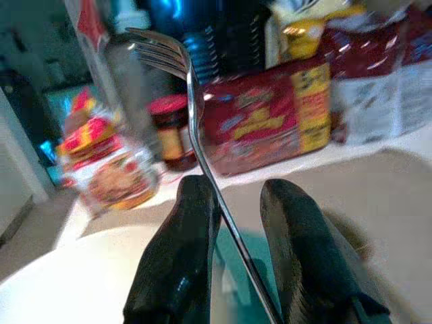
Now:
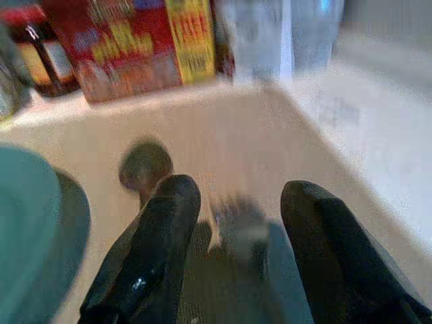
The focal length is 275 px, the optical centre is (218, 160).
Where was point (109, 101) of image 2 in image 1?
[240, 172]
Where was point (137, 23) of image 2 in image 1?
[272, 107]
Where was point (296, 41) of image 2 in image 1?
[402, 107]
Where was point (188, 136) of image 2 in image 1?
[348, 202]
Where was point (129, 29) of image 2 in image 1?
[265, 112]
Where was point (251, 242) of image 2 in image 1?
out of view
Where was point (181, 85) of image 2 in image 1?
[300, 153]
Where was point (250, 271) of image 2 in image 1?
out of view
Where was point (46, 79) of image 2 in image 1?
[178, 156]
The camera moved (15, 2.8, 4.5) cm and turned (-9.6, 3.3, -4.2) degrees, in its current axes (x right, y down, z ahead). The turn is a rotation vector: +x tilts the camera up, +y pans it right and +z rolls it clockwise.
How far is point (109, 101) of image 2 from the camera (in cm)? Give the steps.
Match in image 1: (240, 172)
Lens distortion: small
Without the rotation = (240, 172) rotated by (9.6, -3.3, 4.2) degrees = (225, 127)
Shift in x = 225 - 109 = 116 px
Pixels from centre = 225 - 218 = 7 px
Depth = (focal length * move right - pixels from centre * move ahead) / shift = (275 * 15 - 7 * 4.5) / 116 = (4125 - 31.5) / 116 = 4093.5 / 116 = 35.3 cm
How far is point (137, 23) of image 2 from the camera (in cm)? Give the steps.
Match in image 1: (272, 107)
Lens distortion: small
Without the rotation = (272, 107) rotated by (9.6, -3.3, 4.2) degrees = (263, 62)
Shift in x = 263 - 137 = 126 px
Pixels from centre = 263 - 218 = 45 px
Depth = (focal length * move right - pixels from centre * move ahead) / shift = (275 * 15 - 45 * 4.5) / 126 = (4125 - 202.5) / 126 = 3922.5 / 126 = 31.1 cm
